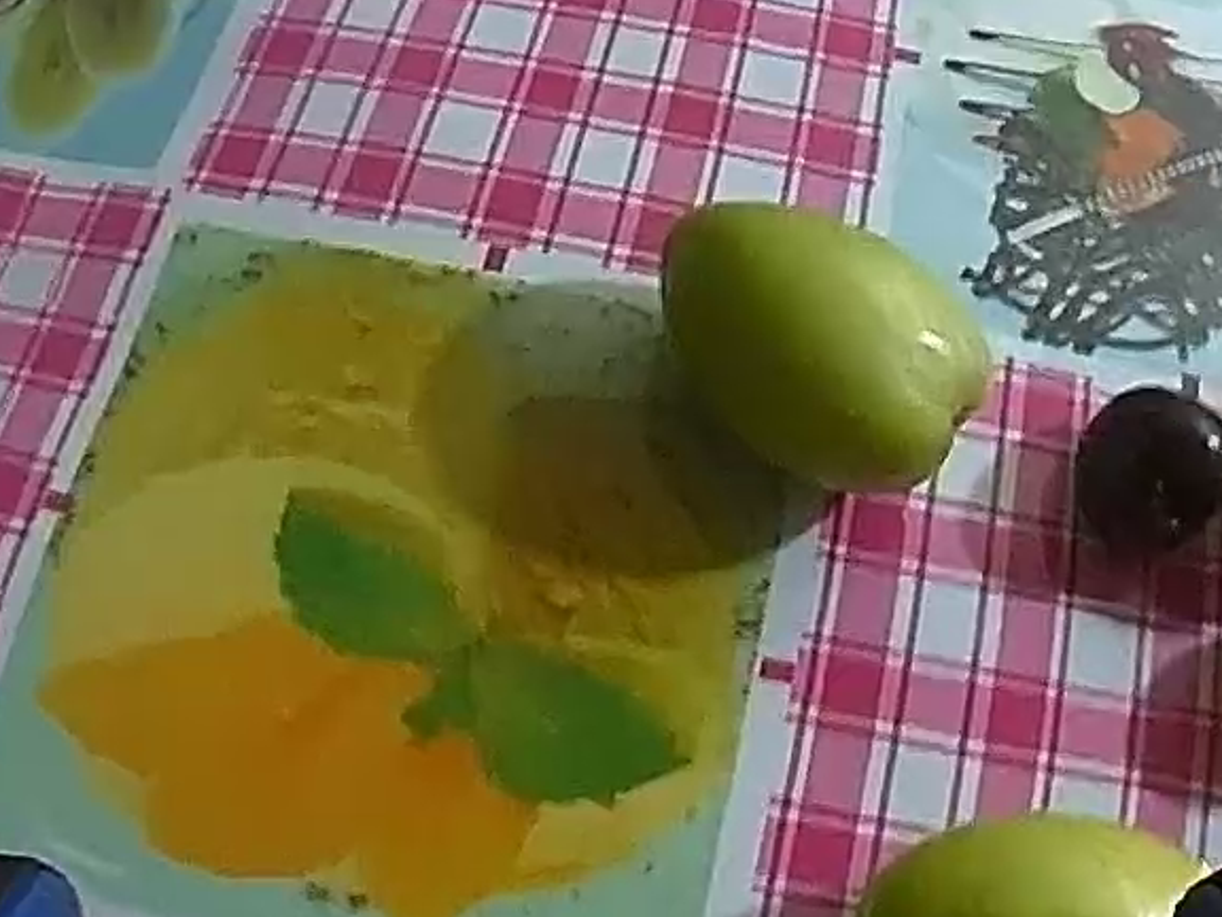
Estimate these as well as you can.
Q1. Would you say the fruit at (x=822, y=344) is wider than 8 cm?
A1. No.

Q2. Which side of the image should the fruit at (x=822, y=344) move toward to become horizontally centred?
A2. left

